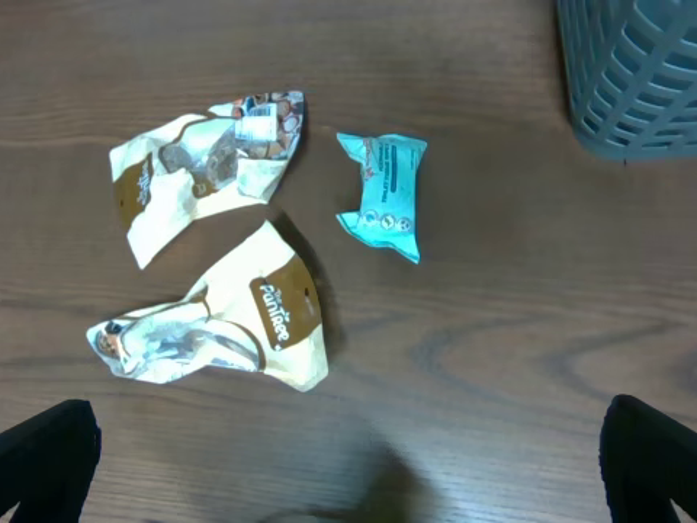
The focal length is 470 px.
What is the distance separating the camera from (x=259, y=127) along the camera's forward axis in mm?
463

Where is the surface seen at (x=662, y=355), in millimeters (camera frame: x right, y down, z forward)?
(254, 76, 395)

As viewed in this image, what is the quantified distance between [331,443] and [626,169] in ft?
1.177

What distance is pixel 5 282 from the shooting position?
49.3 centimetres

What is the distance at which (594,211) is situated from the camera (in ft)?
1.412

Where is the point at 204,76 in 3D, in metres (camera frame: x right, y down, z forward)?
(-0.164, -0.210, 0.523)

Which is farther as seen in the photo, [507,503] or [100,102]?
[100,102]

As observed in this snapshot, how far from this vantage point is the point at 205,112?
0.509 meters

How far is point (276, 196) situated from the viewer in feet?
1.555

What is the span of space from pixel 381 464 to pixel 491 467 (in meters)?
0.090

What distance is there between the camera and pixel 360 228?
0.407 metres

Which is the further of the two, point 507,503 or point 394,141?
point 394,141

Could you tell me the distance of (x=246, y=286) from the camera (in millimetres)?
426

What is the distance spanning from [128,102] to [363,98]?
0.897 ft

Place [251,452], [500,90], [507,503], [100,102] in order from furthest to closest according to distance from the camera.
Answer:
1. [100,102]
2. [500,90]
3. [251,452]
4. [507,503]

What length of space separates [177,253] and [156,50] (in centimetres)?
25.7

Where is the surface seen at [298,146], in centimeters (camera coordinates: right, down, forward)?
(-5.2, -11.9, 48.5)

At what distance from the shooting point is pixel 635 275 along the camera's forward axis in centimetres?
41.3

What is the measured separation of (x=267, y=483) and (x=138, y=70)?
473 mm

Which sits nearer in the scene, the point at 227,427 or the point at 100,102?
the point at 227,427

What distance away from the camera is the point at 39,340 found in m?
0.471

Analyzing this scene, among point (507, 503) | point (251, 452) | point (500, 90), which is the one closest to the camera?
point (507, 503)

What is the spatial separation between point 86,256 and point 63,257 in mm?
29
